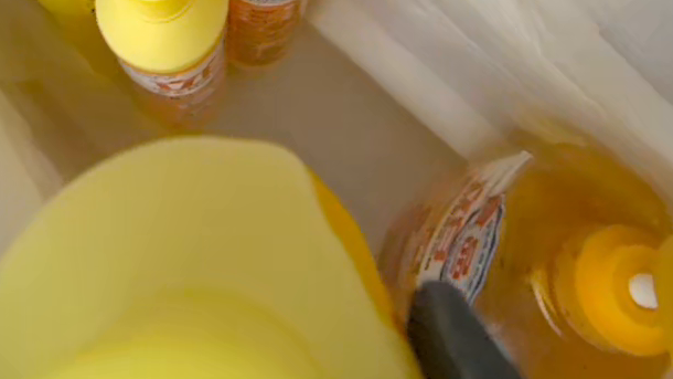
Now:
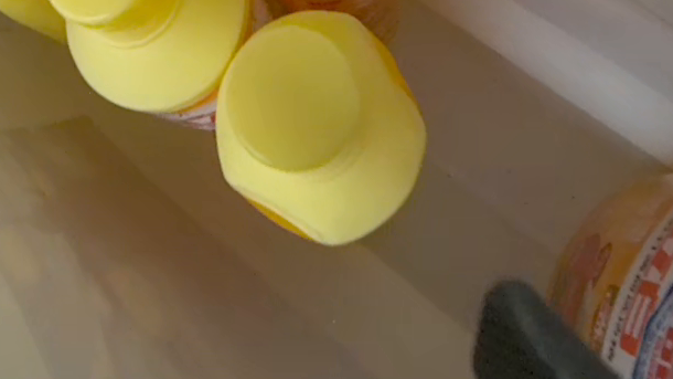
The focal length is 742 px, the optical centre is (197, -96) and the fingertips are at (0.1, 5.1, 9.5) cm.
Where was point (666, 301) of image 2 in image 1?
[466, 224]
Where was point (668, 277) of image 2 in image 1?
[468, 212]
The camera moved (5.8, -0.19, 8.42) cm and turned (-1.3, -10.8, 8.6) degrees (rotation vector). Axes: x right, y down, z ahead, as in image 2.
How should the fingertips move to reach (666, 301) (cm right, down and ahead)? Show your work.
Same point in image 1: (466, 224)
Lens distortion: small
Without the rotation = (466, 224) rotated by (1.3, 10.8, -8.6) degrees = (684, 176)
Disparity in y = 176 - 301 = -125 px
Pixels from centre = 176 - (-96) = 272 px
Depth = (focal length · move down - pixels from centre · move ahead) / disparity = (742 · (-0.19) - 272 · 8.42) / (-125) = (-140.98 - 2290.24) / (-125) = -2431.22 / (-125) = 19.4 cm
Right of the camera ≈ 12.3 cm
Down from the camera ≈ 9.7 cm
From the fingertips = (right, down, depth) - fingertips = (12.3, 9.7, 19.4) - (0.1, 5.1, 9.5) = (12.2, 4.6, 9.9) cm
Is that point where the fingertips would close? no
